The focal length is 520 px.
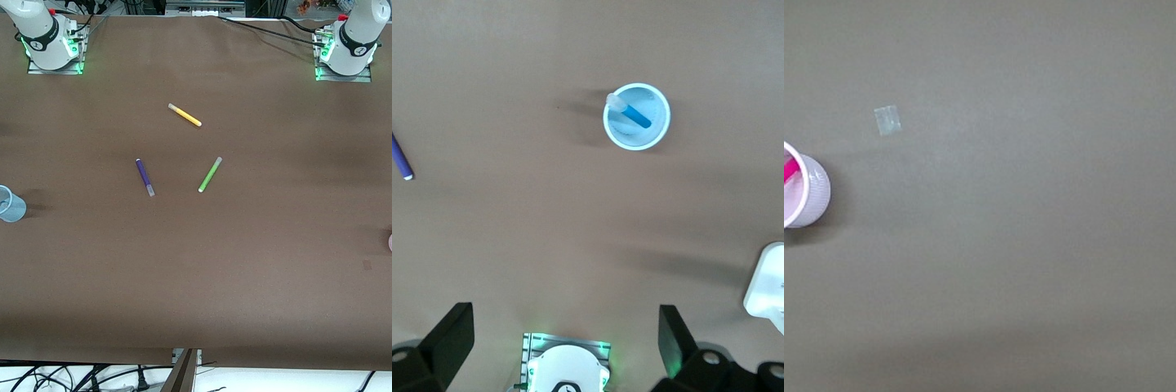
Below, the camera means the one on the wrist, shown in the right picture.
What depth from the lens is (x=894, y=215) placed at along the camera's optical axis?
557 millimetres

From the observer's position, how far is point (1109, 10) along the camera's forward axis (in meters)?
0.57

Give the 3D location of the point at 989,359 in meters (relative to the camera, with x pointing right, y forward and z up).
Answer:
(0.011, 0.559, -0.182)

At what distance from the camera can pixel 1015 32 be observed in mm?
566

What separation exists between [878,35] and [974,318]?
0.32 m

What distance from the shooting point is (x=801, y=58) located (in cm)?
55.4

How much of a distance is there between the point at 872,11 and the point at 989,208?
0.24m

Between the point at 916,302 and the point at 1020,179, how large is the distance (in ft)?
0.58

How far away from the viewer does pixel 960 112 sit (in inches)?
22.12

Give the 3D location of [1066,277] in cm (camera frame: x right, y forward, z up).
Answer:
(9.5, 56.5, -9.0)

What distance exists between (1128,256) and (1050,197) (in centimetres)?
10.8

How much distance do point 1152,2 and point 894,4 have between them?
27.5 centimetres

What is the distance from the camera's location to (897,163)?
55.8cm

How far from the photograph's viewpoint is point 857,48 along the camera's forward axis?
0.56 meters

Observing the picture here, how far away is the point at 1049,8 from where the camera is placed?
568mm

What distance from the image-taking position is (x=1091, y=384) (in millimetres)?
564

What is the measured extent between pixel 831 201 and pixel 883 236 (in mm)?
69

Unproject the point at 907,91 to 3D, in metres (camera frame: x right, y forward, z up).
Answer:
(-0.078, 0.559, 0.111)
